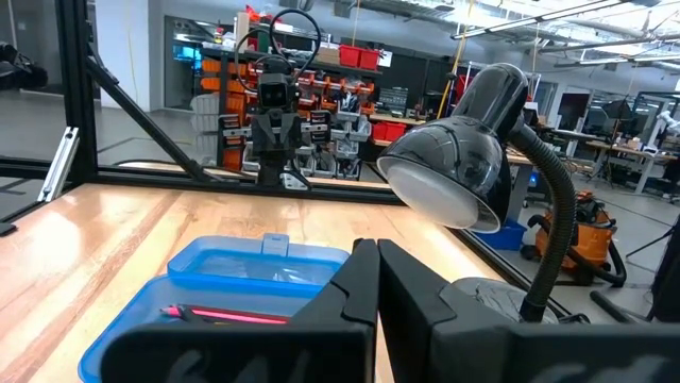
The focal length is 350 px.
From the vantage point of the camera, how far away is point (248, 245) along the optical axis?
50.7 centimetres

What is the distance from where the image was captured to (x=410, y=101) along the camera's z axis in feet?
12.421

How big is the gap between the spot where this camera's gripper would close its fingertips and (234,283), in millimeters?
304

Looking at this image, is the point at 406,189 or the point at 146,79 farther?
the point at 146,79

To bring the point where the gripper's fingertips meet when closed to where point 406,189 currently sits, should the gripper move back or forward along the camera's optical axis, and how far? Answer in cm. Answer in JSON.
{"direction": "forward", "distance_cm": 22.2}

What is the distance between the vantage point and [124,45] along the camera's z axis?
4161 millimetres

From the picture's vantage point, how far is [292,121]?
1.843ft

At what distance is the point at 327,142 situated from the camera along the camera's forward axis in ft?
2.006

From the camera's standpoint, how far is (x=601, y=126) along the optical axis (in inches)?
170.78

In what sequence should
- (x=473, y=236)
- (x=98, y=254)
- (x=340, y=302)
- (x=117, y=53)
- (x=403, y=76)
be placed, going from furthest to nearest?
(x=117, y=53)
(x=403, y=76)
(x=473, y=236)
(x=98, y=254)
(x=340, y=302)

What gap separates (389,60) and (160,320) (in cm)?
373.3

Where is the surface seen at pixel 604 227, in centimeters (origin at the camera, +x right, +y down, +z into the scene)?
(177.8, 24.0, 233.1)

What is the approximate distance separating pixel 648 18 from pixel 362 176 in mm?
4306

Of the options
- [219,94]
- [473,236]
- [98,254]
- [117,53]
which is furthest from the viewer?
[117,53]

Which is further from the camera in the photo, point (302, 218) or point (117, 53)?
point (117, 53)

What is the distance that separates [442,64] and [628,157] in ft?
9.118

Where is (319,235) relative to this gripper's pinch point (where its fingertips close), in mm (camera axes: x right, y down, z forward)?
(-50, 58, 494)

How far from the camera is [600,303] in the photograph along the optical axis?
7.113ft

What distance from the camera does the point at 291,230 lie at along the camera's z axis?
0.606m

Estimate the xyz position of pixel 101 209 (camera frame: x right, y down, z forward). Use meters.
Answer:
(-0.404, 0.029, 0.577)

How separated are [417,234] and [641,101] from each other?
526.9cm

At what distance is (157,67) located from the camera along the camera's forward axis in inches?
168.95

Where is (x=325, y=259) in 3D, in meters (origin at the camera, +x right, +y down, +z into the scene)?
(-0.024, 0.097, 0.502)

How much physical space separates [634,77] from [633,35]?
0.572 m

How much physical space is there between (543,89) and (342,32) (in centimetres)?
276.5

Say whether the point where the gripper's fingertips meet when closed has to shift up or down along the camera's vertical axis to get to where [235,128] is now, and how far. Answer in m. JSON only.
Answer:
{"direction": "up", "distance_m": 0.124}

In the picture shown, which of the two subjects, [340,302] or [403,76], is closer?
[340,302]
